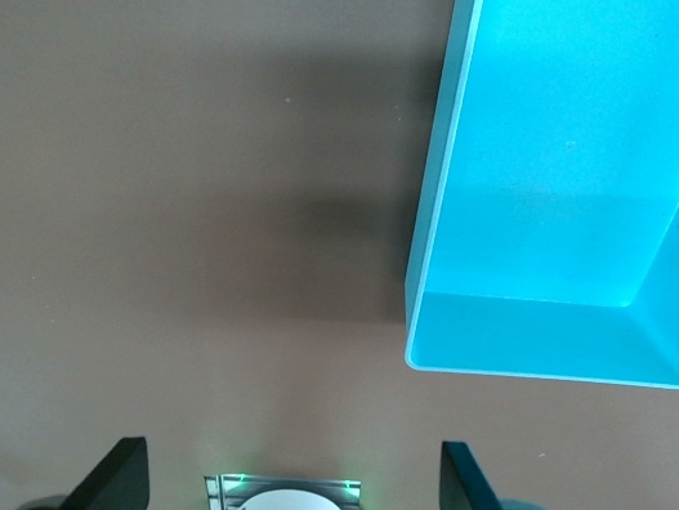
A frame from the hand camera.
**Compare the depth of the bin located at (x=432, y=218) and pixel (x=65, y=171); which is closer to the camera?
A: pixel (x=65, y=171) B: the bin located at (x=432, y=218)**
B

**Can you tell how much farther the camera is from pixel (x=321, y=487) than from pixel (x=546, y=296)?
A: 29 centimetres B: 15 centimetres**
B

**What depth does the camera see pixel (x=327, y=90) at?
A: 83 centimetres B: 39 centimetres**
B

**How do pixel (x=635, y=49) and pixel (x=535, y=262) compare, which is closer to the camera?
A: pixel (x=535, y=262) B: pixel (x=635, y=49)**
B

